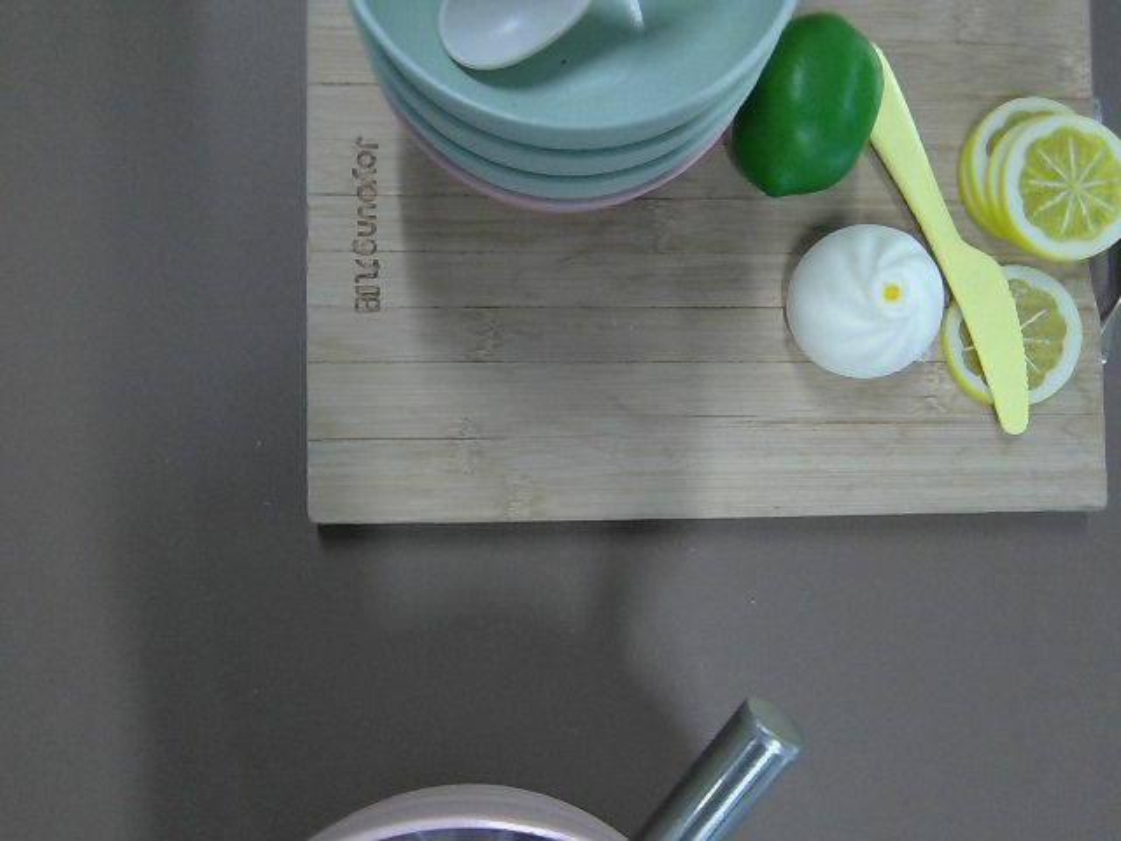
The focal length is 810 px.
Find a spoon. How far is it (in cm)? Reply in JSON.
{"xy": [484, 34], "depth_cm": 26.4}
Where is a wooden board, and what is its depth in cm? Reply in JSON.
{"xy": [531, 367], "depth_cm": 32.7}
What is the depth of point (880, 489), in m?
0.334
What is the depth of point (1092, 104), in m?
0.344
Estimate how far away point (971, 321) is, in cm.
33.1
